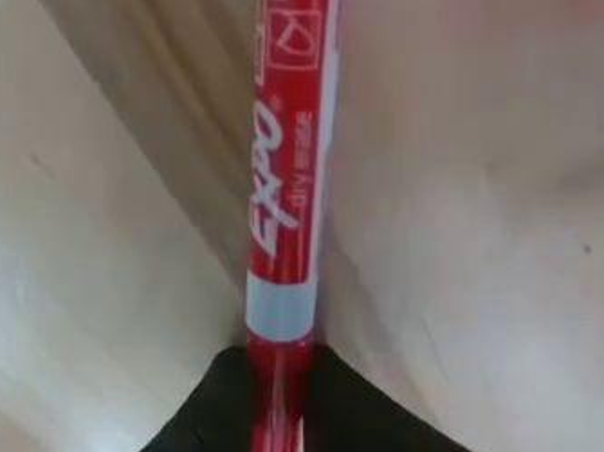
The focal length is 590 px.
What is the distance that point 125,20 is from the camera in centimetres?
7.5

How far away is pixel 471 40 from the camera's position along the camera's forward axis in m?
0.083

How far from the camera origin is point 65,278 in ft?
0.303

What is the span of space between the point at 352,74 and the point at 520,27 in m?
0.022

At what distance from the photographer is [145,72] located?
0.258 feet

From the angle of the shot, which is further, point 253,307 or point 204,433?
point 253,307

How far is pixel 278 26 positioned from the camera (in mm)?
73

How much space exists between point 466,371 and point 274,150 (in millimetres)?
62

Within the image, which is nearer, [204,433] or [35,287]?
[204,433]

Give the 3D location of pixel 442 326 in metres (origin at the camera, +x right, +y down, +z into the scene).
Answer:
(0.025, 0.018, 0.108)

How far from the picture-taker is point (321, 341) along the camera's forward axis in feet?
0.347

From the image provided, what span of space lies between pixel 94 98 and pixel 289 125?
0.090ft

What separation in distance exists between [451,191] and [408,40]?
0.025 meters

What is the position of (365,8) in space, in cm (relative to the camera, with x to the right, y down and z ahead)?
(0.8, -2.8, 7.9)

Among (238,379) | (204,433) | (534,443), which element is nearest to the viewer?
(204,433)

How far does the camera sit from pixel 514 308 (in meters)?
0.108

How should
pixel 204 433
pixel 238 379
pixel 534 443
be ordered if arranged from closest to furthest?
pixel 204 433
pixel 238 379
pixel 534 443

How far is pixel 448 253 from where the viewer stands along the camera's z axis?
100 millimetres

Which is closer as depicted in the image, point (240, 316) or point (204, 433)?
point (204, 433)

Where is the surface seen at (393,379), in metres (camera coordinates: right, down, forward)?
(0.017, 0.029, 0.113)

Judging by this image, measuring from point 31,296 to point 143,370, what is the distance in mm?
25

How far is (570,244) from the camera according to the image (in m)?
0.102
